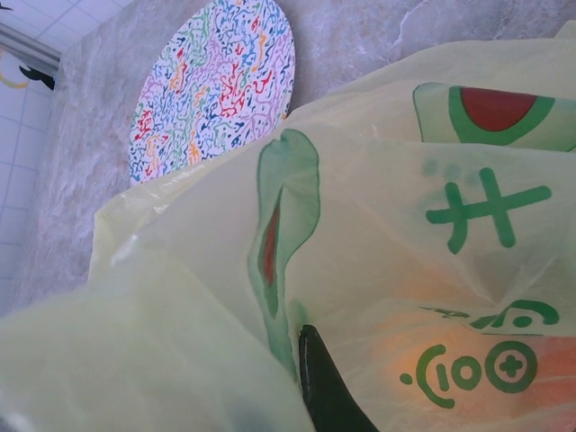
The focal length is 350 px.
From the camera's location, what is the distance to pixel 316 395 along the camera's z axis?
68 millimetres

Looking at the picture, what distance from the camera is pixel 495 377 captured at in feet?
0.550

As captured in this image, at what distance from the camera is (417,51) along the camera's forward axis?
0.778 feet

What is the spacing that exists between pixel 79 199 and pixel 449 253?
53.7 centimetres

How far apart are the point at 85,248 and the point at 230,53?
335mm

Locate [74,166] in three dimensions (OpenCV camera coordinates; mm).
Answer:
(-350, -80, 563)

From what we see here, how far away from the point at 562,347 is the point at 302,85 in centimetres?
25.1

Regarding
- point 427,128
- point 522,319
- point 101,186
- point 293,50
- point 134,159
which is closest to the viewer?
point 522,319

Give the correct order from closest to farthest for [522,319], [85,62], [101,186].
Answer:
[522,319] < [101,186] < [85,62]

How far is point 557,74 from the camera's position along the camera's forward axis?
0.188 meters

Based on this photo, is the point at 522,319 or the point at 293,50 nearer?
the point at 522,319

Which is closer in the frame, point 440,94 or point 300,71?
point 440,94

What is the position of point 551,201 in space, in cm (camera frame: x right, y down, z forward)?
(11.9, -0.7, 16.0)

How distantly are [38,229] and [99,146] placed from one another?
21.9 cm

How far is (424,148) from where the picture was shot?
18.0 centimetres

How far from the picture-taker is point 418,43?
0.244 meters

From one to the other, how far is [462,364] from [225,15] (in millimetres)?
388

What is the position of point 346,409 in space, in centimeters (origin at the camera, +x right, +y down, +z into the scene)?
(1.0, 3.6, 6.5)

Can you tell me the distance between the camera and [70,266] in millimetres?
503

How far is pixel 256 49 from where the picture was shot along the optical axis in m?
0.339

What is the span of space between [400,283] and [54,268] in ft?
1.821

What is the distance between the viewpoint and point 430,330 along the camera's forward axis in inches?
6.96

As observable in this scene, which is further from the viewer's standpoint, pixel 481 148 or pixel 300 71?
pixel 300 71
